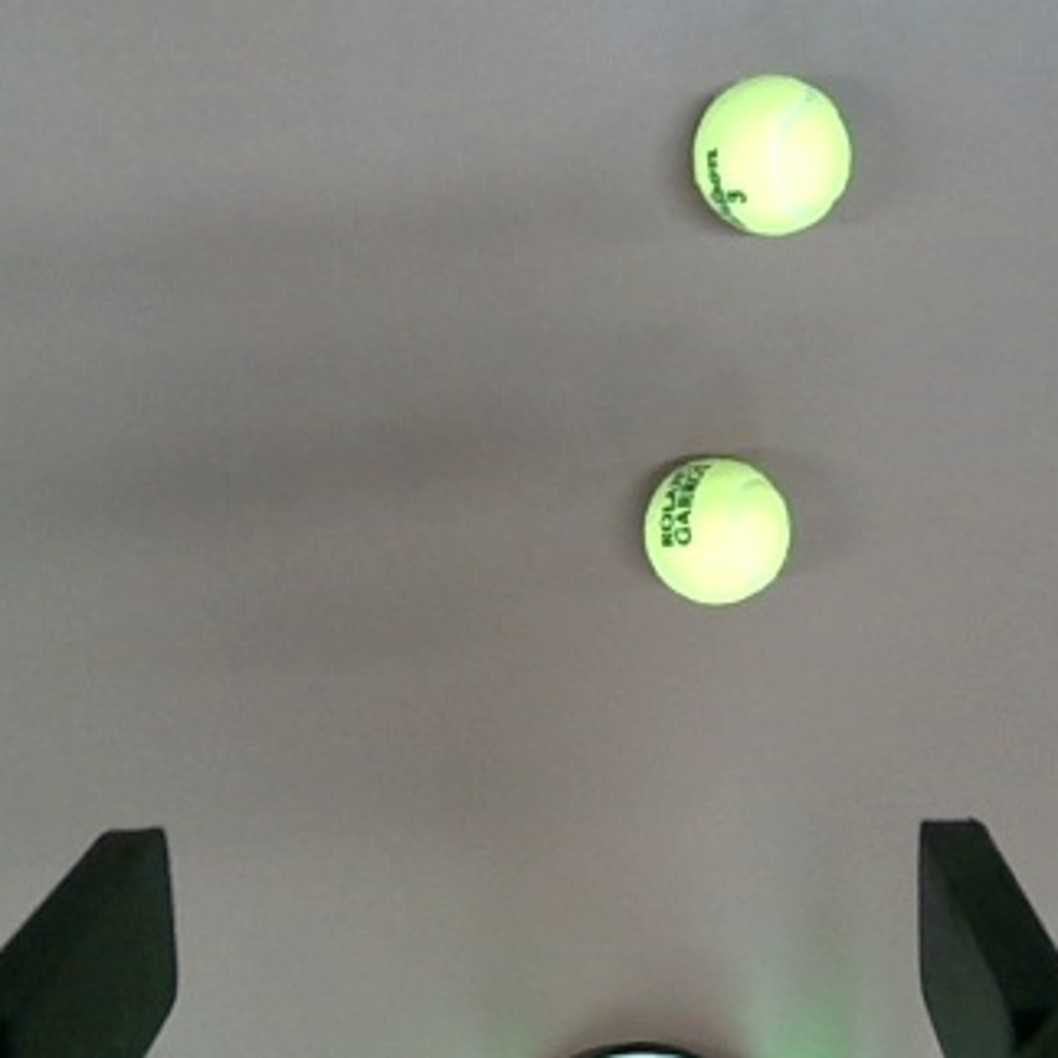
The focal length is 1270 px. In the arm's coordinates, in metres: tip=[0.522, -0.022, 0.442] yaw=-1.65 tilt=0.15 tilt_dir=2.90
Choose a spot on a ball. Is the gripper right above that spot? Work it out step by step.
Ball: at (771, 135)
Spot straight below the gripper: (620, 261)
Error right in the image ≈ 0.063 m
Error up in the image ≈ 0.061 m
Image right, in the arm's axes = (cos(yaw), sin(yaw)) = (cos(-1.65), sin(-1.65)) = (-0.079, -0.997)
Image up, in the arm's axes = (-sin(yaw), cos(yaw)) = (0.997, -0.079)
Move = error right * image right + error up * image up = 0.063 * (-0.079, -0.997) + 0.061 * (0.997, -0.079) = (0.056, -0.068) m
Goal = tip + move = (0.522, -0.022) + (0.056, -0.068) = (0.578, -0.090) m
Length of the move = sqrt(0.056^2 + (-0.068)^2) = 0.088 m
Lined up (within 0.02 m)? 0.088 >= 0.02, so no
